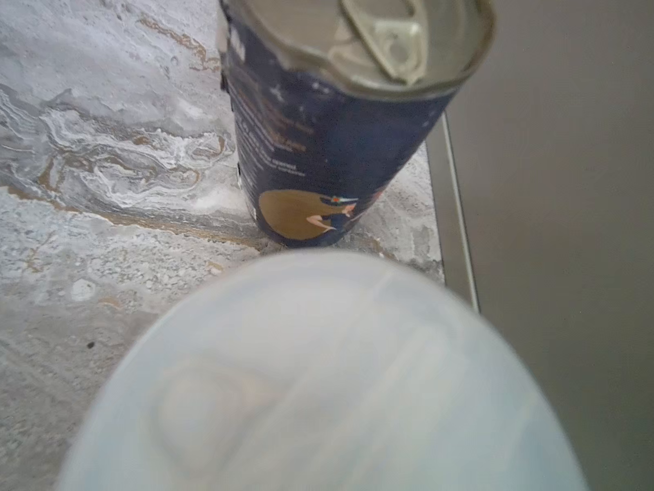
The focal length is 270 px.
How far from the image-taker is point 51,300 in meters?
0.12

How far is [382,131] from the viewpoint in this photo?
7.2cm

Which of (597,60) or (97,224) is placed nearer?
(597,60)

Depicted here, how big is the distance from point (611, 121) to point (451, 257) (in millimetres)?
88

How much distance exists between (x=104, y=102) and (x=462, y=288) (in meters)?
0.23

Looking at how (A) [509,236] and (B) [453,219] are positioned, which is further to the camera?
(B) [453,219]

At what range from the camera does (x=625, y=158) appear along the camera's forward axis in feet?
0.32

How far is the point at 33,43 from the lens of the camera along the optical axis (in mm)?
161

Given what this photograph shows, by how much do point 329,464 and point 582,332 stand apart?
10.4 cm

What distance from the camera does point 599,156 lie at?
0.10 meters

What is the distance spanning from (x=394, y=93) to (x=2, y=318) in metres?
0.18

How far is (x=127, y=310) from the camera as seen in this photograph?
0.423 feet

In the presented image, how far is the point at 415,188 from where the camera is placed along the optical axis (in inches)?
7.60

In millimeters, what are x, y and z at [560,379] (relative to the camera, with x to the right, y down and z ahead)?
(91, 49, 111)

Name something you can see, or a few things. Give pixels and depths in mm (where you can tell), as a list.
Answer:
- dark-blue tin (323, 140): 75 mm
- blurred pale tin lid (323, 383)

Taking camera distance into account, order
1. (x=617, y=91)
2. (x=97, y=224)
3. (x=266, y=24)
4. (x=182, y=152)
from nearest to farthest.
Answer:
(x=266, y=24), (x=617, y=91), (x=97, y=224), (x=182, y=152)

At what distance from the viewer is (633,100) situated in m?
0.10

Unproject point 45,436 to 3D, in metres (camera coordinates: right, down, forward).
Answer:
(-0.119, 0.075, 0.107)
